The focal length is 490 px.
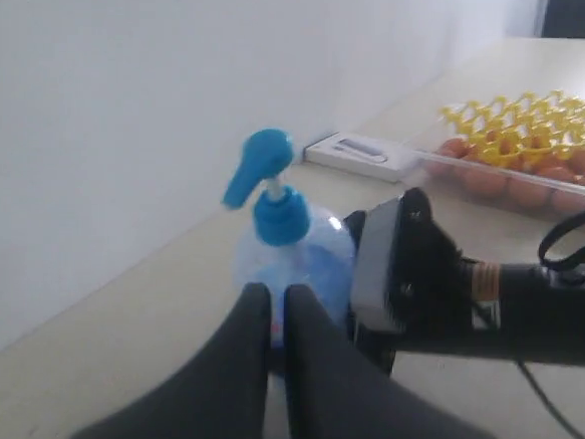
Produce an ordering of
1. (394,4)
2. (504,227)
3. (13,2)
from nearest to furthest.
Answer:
(13,2), (504,227), (394,4)

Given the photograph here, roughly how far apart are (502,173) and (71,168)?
20.22 inches

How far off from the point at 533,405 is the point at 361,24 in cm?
63.4

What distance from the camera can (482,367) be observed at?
1.486ft

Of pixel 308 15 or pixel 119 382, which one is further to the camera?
pixel 308 15

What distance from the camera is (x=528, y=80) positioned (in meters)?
1.162

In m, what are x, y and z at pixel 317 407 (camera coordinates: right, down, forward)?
(0.003, 0.024, 0.064)

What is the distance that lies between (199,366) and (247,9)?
1.985 feet

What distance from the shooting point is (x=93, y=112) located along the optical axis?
49.0 centimetres

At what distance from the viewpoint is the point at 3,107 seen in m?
0.422

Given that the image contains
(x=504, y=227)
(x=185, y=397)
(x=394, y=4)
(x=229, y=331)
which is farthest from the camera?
(x=394, y=4)

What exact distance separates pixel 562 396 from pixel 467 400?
0.251 ft

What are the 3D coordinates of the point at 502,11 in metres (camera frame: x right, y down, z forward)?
(0.570, -0.566, 1.355)

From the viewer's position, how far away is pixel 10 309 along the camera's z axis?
0.491 meters

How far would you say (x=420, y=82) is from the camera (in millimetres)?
1087

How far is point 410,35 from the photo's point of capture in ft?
3.205

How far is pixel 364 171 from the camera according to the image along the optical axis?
789 millimetres

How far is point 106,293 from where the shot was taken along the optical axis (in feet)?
1.943

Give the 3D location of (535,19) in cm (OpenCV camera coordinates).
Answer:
(78.9, -65.0, 162.3)

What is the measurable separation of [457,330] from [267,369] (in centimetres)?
20.4

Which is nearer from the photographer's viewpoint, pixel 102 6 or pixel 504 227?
pixel 102 6

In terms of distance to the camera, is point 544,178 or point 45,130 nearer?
point 45,130

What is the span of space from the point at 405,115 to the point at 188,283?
0.638 m
